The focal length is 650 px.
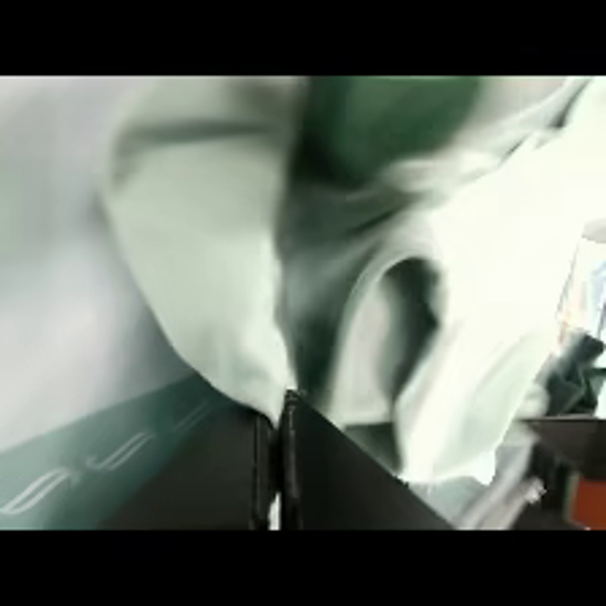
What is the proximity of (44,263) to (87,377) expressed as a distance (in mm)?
46

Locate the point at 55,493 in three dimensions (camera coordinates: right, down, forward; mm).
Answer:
(-77, 62, 222)

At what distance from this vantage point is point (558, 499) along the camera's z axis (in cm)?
81.5

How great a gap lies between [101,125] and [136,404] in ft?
0.335

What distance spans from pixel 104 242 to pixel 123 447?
0.081 metres

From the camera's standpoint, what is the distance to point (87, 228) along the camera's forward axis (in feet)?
0.649

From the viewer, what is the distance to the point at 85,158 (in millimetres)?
188

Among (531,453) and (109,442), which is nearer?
(109,442)

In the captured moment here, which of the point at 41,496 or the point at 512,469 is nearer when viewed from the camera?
the point at 41,496

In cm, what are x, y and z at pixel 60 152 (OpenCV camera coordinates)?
(-6.2, -4.5, 18.1)

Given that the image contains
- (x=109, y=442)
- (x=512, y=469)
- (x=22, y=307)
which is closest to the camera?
(x=22, y=307)

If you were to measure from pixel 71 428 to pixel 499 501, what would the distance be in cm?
61.4

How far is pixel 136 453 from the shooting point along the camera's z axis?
0.811 ft

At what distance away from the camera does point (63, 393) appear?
21.2 centimetres

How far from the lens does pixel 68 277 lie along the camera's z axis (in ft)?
0.651

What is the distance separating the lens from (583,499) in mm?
835

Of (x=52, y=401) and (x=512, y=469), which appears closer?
(x=52, y=401)

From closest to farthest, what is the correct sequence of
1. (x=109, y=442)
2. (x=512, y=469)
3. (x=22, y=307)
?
(x=22, y=307)
(x=109, y=442)
(x=512, y=469)

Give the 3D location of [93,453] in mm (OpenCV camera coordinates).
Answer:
(-67, 50, 230)

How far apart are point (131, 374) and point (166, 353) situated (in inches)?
0.65

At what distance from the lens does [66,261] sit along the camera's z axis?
196 mm

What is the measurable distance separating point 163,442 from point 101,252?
8.8 cm

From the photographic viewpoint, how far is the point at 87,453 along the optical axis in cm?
22.8
